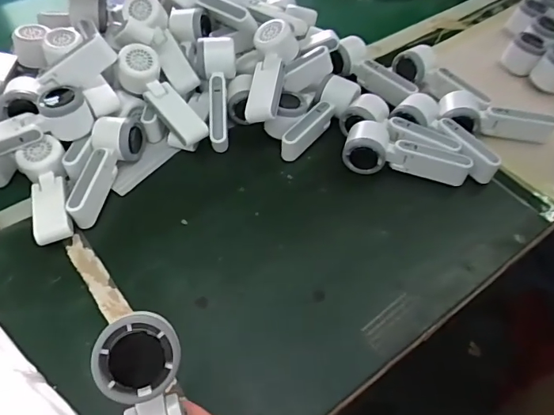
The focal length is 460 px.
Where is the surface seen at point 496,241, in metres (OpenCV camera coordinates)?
(0.267, 0.041, 0.567)

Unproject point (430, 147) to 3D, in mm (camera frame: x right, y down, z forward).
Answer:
(215, -84, 655)

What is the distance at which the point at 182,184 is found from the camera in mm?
630

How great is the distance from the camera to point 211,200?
0.61 meters

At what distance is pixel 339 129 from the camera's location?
682 millimetres

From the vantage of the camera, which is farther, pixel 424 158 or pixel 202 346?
pixel 424 158

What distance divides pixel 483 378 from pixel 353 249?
910 mm

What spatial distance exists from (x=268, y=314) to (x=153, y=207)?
21.5 centimetres

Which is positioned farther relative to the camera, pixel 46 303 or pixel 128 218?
pixel 128 218

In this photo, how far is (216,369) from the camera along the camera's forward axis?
1.543 feet

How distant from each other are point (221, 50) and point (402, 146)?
285 millimetres

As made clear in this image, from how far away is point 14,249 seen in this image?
55.0 cm

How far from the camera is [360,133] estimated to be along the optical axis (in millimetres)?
644

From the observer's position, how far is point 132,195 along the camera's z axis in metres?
0.61

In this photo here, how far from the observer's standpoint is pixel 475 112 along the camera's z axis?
0.65 metres

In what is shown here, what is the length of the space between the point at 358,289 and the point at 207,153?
0.29 m

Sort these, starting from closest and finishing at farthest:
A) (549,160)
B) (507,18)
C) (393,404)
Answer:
(549,160)
(507,18)
(393,404)

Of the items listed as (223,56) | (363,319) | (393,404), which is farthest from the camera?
(393,404)

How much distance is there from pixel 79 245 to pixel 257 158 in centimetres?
26.7

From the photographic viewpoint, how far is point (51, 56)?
664 millimetres

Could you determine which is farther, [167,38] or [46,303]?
[167,38]

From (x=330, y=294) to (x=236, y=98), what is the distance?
1.033ft

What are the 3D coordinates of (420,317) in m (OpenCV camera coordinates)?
(0.159, 0.123, 0.517)
